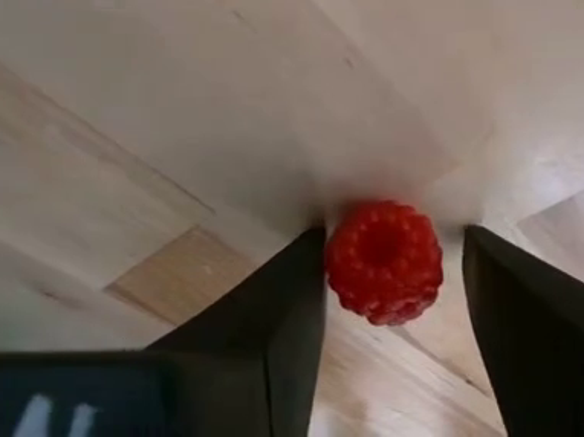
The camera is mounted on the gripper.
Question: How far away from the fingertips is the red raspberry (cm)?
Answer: 1.2 cm

